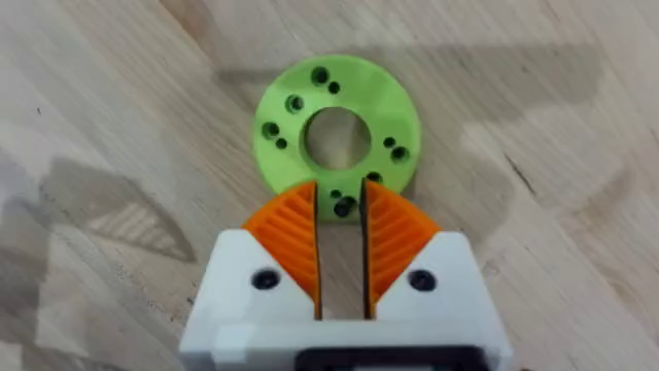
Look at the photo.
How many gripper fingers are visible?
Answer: There are two gripper fingers visible.
Give me the direct distance from the small dark screw at <343, 206> to the spot at pixel <25, 301>.
Answer: 0.235 metres
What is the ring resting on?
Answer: A wooden surface.
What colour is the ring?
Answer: Lime green.
Can you see whether the spot at pixel <561, 247> or the spot at pixel <387, 203> is farther from the camera?
Answer: the spot at pixel <561, 247>
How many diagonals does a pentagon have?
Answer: Five diagonals.
What's the distance to the small dark screw at <343, 206> from the camera position?
Answer: 0.201 metres
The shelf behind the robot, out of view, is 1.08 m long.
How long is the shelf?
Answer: The shelf is 1.08 m long.
